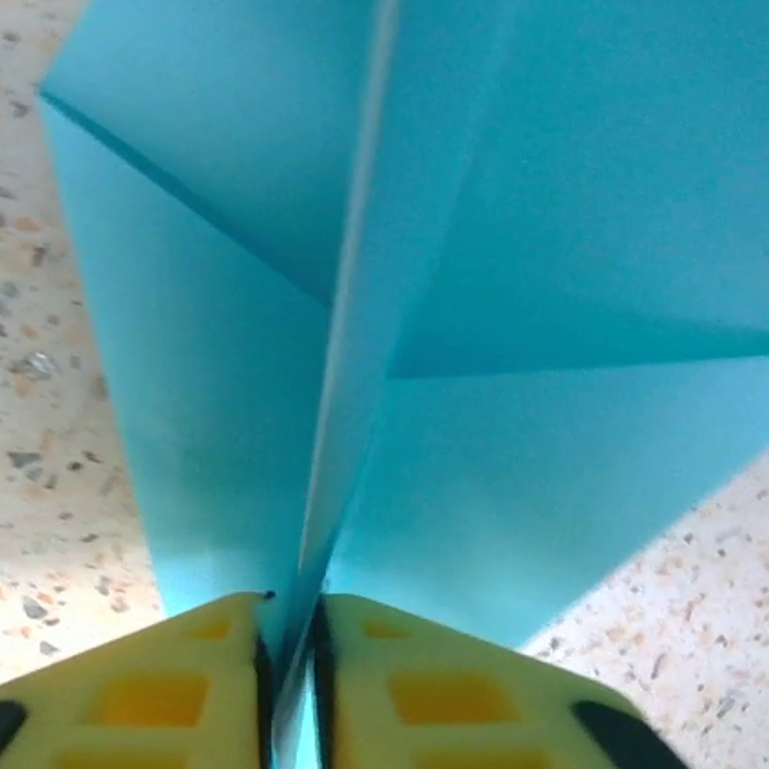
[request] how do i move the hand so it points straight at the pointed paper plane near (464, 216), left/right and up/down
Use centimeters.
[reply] 2.4 cm to the right; 4.7 cm up.
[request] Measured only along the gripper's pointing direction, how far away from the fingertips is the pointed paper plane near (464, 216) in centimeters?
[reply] 3.0 cm.
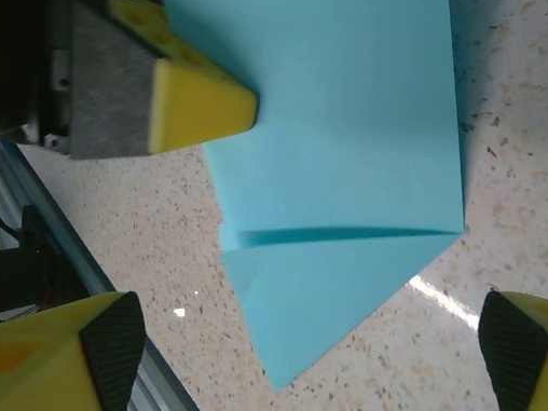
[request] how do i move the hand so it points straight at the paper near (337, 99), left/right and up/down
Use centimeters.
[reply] 1.0 cm to the right; 2.4 cm up.
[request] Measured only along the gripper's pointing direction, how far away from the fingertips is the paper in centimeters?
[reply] 7.5 cm.
